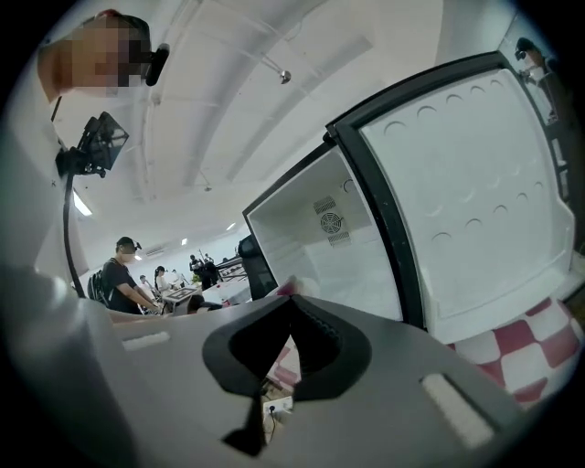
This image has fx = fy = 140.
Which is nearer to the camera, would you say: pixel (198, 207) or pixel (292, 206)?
Measured from the camera, the closer of pixel (198, 207) and pixel (292, 206) is pixel (292, 206).
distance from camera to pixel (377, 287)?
The depth of pixel (377, 287) is 39 centimeters.
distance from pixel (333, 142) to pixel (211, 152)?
Between pixel (333, 142) and pixel (211, 152), the distance is 381 centimeters.
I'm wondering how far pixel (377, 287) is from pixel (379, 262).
In the real scene, pixel (379, 262) and pixel (377, 287) are separated by 10 centimeters, point to point.
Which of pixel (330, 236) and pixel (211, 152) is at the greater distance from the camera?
Comparing pixel (211, 152) and pixel (330, 236), the more distant object is pixel (211, 152).
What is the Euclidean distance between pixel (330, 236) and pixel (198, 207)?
The Euclidean distance from pixel (330, 236) to pixel (198, 207) measures 519 centimeters.
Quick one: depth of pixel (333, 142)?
Looking through the camera, pixel (333, 142) is about 25 centimeters away.
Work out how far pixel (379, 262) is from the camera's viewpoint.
From the lens, pixel (379, 262) is about 45 centimeters away.
